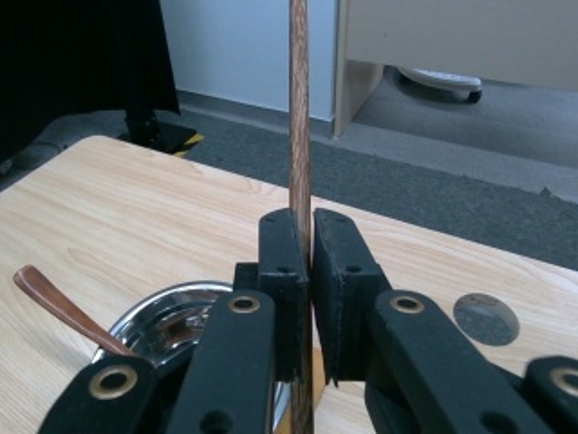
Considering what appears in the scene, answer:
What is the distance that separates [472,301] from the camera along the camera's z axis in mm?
344

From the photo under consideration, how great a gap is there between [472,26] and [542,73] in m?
0.247

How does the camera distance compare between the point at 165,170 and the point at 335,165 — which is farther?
the point at 335,165

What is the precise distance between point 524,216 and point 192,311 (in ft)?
4.085

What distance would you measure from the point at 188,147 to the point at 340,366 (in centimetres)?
159.0

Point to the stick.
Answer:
(298,109)

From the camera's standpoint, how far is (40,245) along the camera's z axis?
0.404 m

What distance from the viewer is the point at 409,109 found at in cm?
174.5

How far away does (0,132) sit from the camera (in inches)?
50.17

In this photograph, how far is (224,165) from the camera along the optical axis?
4.874 ft

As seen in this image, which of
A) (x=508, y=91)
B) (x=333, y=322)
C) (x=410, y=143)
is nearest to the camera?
(x=333, y=322)

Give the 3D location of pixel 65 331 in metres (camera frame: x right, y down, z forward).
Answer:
(-0.192, 0.099, 0.328)

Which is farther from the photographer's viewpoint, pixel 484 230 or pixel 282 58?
pixel 282 58

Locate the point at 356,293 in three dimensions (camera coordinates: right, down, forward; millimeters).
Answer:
(13, 15, 76)

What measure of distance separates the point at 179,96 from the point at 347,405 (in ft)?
5.887

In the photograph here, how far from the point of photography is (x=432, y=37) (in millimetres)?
1242

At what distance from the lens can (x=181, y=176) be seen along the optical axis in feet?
1.585

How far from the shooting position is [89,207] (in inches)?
17.51
